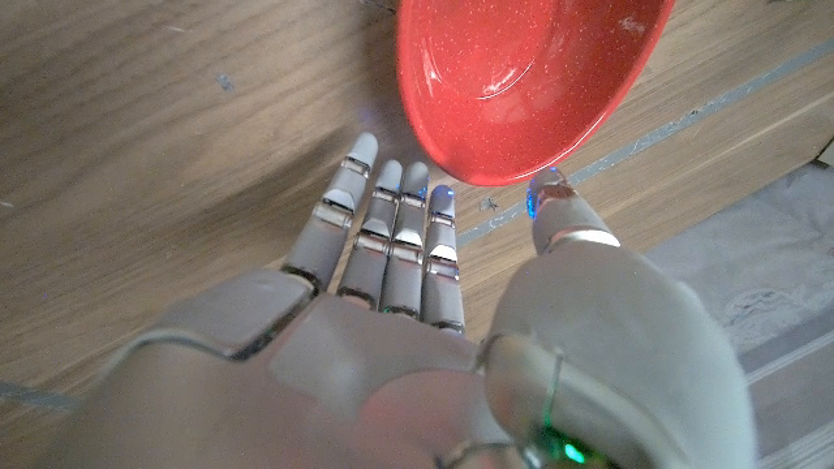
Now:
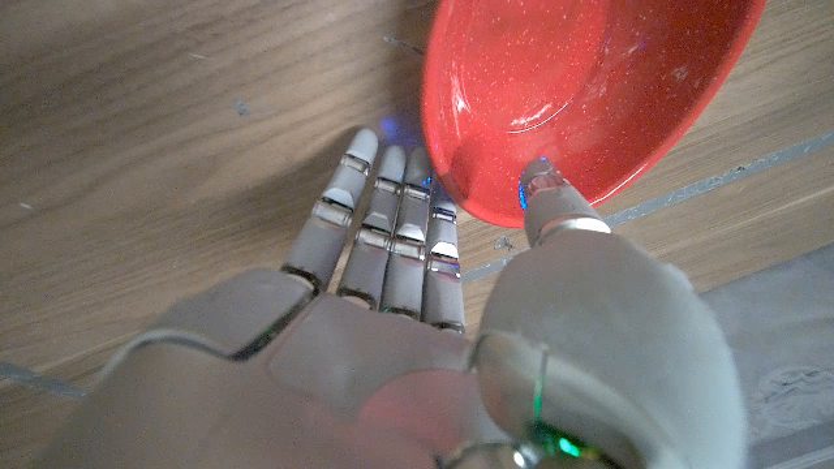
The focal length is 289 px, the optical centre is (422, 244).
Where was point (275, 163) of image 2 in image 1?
[263, 138]
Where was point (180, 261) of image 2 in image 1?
[174, 250]
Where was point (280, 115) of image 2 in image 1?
[265, 86]
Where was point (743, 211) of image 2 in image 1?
[699, 154]
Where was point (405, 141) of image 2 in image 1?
[386, 111]
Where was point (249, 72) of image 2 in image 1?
[230, 43]
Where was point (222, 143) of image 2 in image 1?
[208, 121]
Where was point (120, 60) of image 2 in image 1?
[97, 37]
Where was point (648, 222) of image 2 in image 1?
[617, 171]
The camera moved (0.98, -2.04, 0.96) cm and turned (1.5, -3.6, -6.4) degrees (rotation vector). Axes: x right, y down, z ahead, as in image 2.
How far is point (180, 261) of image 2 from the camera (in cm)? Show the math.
Same point in image 1: (174, 250)
Lens distortion: small
Without the rotation = (174, 250) rotated by (-1.5, 3.6, 6.4) degrees = (204, 232)
Shift in y = 232 − 261 = -29 px
Pixels from centre = 232 − 244 = -12 px
Depth = (focal length × move down − pixels from centre × move ahead) ÷ shift = (289 × (-2.04) − (-12) × 0.96) ÷ (-29) = (-589.56 − (-11.52)) ÷ (-29) = -578.04 ÷ (-29) = 19.9 cm
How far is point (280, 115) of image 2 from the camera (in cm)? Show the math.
Same point in image 1: (265, 86)
Lens distortion: small, but non-square pixels can throw off triangulation
Depth by eye ≈ 16.0 cm
